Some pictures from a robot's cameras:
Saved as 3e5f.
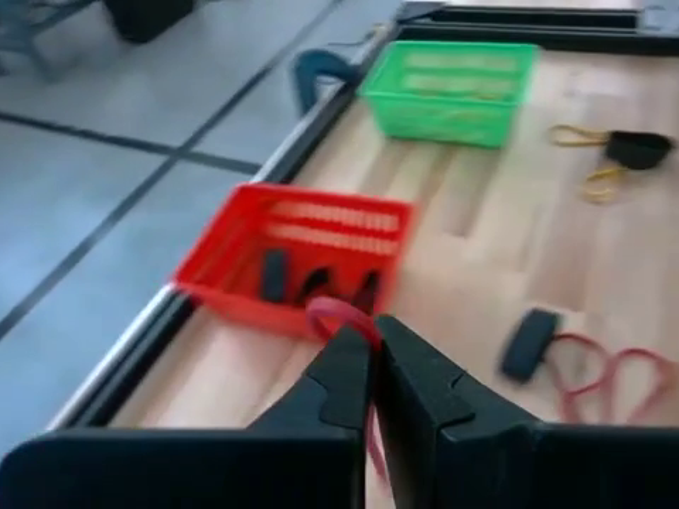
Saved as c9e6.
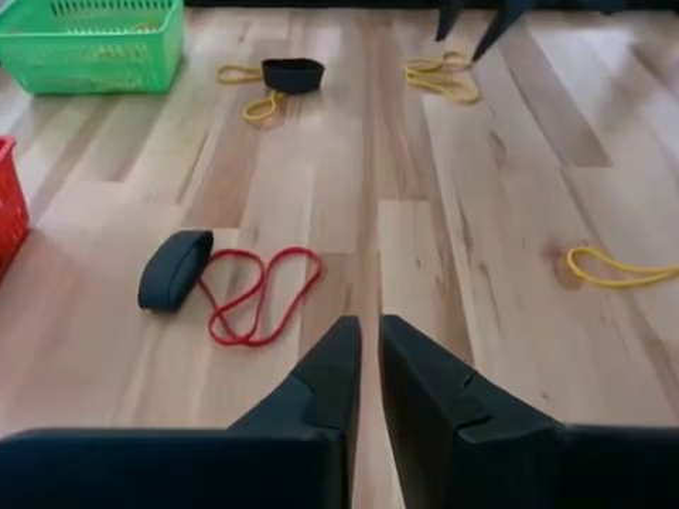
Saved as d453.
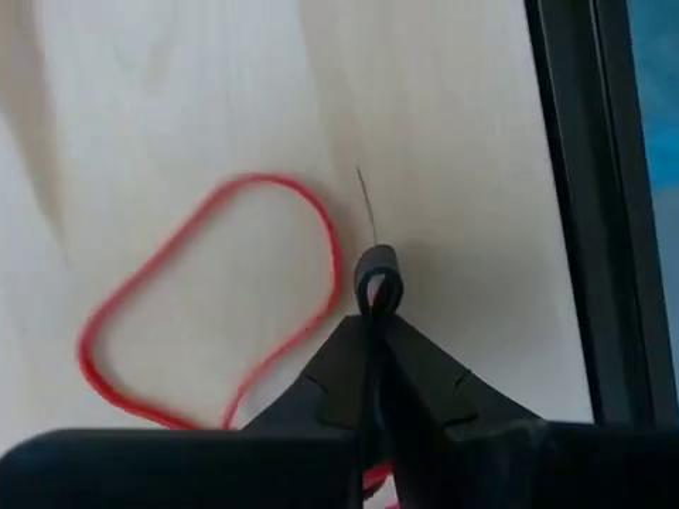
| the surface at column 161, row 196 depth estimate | 11.1 cm |
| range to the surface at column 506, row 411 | 6.2 cm |
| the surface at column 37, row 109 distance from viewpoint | 10.7 cm |
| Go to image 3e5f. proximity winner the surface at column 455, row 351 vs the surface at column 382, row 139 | the surface at column 455, row 351 |
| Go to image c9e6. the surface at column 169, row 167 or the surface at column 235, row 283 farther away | the surface at column 169, row 167 |
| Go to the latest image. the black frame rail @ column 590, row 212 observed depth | 11.2 cm |
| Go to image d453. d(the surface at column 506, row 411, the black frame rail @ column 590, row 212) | 7.0 cm |
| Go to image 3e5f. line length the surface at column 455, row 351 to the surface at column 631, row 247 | 16.4 cm |
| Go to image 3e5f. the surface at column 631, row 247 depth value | 35.0 cm |
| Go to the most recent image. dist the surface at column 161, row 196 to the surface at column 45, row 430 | 7.2 cm |
